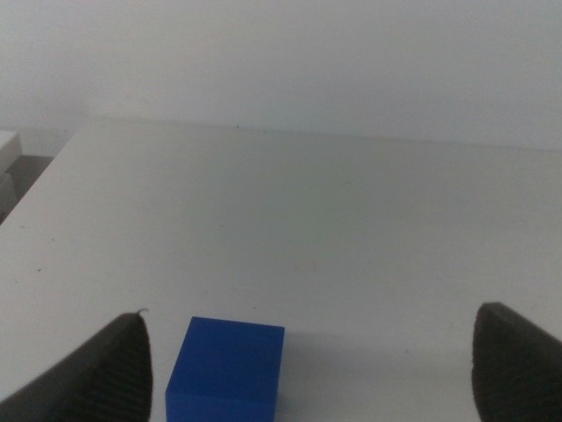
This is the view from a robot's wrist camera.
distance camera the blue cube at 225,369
258 millimetres
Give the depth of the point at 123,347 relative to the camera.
102 millimetres
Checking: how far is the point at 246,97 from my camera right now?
607 millimetres
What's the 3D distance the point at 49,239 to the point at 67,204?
52 millimetres
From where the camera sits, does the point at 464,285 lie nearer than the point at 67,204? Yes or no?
yes
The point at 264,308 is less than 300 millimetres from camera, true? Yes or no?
no
